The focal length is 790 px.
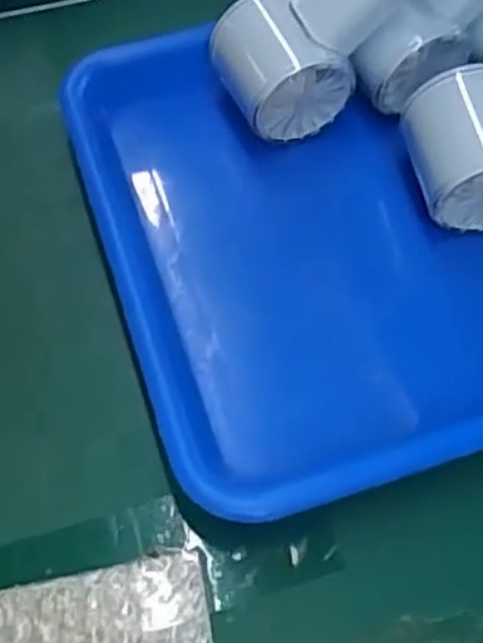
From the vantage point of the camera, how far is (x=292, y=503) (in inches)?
11.51

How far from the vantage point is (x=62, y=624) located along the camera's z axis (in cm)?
29.6

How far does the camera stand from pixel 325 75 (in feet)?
1.185

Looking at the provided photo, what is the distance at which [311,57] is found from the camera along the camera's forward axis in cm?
35.6

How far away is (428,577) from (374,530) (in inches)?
0.94

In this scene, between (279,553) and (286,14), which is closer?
(279,553)

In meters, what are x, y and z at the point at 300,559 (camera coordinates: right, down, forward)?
(0.021, 0.088, 0.313)

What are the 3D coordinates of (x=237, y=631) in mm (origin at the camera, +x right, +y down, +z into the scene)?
(-2, 109, 299)

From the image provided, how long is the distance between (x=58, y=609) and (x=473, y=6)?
0.323 m

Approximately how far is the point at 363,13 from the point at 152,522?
24.4 centimetres

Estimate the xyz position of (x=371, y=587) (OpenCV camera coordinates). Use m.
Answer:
(0.047, 0.096, 0.309)

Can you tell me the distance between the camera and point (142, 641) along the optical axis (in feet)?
0.966

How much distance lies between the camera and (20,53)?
1.465ft

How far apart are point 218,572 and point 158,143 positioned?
0.726ft

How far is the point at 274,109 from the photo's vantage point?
373mm

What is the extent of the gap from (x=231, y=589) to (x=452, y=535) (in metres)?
0.086

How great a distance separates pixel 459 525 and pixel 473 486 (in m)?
0.016

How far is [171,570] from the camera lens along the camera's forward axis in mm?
305

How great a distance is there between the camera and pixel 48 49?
0.446 metres
